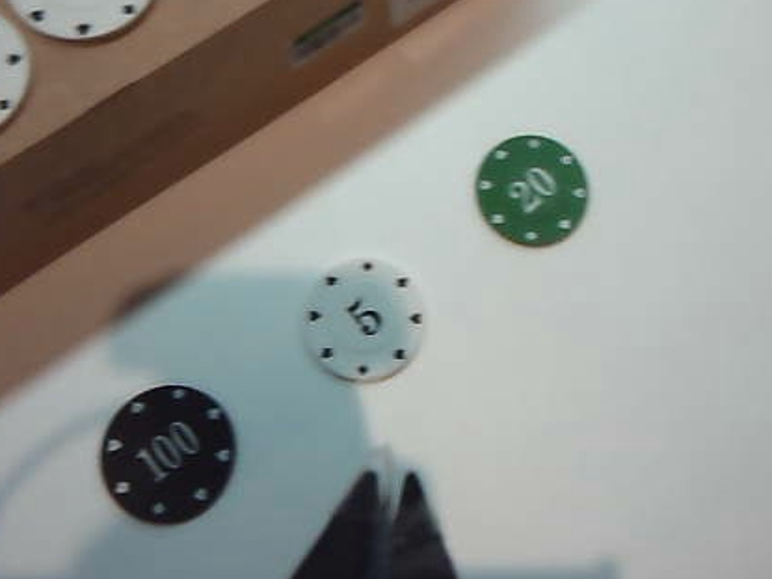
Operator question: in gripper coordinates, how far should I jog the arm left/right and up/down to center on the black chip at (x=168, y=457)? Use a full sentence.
The gripper should go 81 millimeters to the left and 119 millimeters down.

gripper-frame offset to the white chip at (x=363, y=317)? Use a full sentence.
Move 25 millimeters to the left, 93 millimeters down and 148 millimeters forward.

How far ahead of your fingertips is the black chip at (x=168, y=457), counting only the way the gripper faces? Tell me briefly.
The black chip at (x=168, y=457) is 115 millimeters ahead.

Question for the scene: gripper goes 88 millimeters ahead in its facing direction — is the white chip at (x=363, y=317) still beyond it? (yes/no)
Yes

